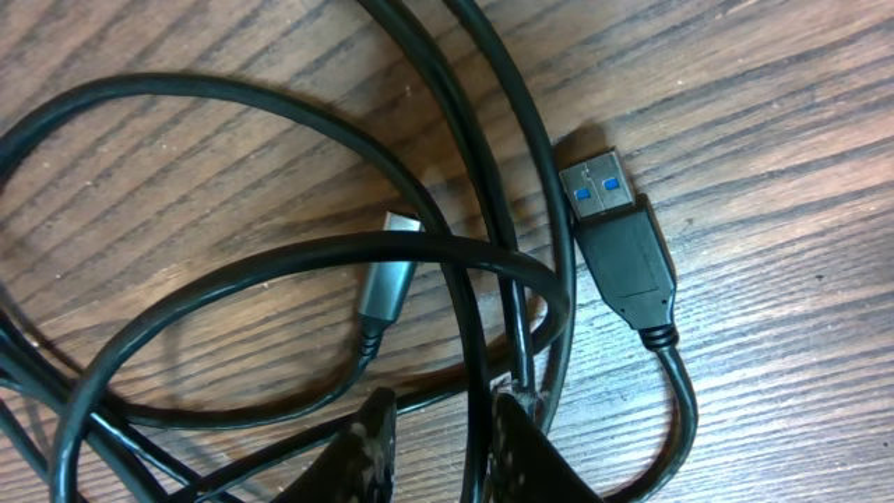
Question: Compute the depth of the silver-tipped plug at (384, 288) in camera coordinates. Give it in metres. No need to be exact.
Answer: The silver-tipped plug at (384, 288) sits about 0.11 metres away.

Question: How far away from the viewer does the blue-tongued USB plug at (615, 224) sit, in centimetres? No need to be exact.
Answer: Somewhere near 10 centimetres.

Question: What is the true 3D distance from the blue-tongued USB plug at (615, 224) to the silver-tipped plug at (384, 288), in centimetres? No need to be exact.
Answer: Looks like 5 centimetres.

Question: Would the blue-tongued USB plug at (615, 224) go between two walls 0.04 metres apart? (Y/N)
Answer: Y

